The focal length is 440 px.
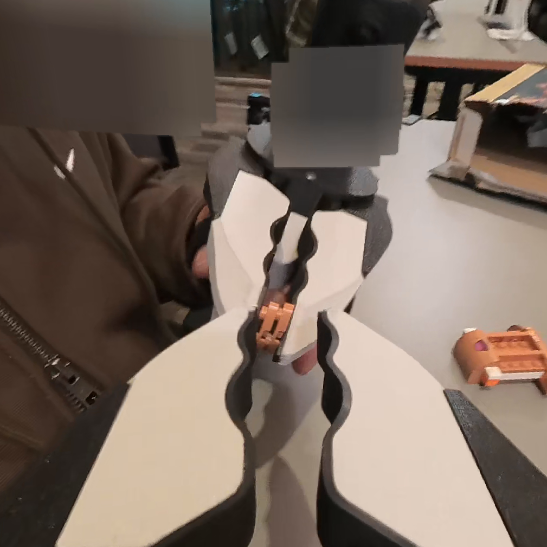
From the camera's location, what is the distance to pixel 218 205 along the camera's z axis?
189 millimetres

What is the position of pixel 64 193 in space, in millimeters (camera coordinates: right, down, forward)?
(-116, -41, 259)

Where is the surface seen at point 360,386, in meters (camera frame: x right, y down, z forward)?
(0.019, 0.025, 0.092)

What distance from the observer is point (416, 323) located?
34.7 centimetres

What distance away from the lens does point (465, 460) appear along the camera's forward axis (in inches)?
2.86

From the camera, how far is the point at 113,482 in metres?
0.069

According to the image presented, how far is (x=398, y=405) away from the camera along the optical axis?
86 millimetres

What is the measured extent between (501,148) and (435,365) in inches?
18.92

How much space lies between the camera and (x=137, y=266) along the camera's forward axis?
29.5 centimetres

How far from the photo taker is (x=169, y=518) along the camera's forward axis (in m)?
0.062

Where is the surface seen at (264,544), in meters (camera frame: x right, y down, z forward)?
(-0.004, 0.140, 0.205)

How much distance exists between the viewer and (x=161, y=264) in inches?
13.77

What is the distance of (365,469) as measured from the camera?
0.234 ft
